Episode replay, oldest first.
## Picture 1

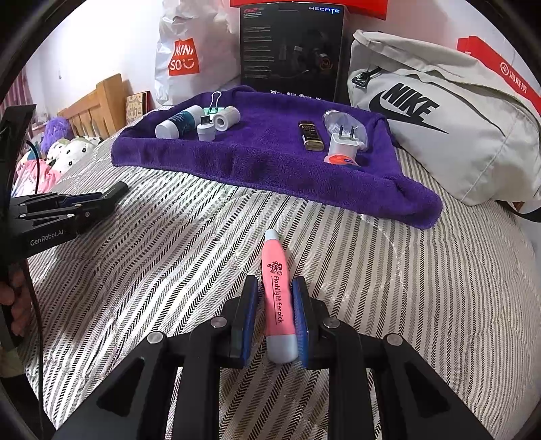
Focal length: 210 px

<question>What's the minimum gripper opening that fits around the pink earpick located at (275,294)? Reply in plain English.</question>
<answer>The pink earpick located at (275,294): about 1.5 centimeters.</answer>
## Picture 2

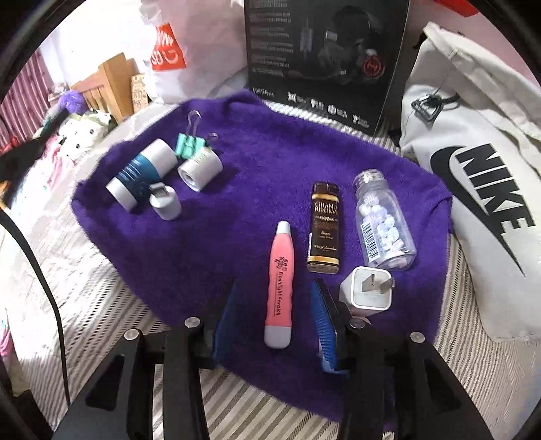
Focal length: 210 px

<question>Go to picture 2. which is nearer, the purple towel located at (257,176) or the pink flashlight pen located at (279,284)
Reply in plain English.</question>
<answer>The pink flashlight pen is closer to the camera.</answer>
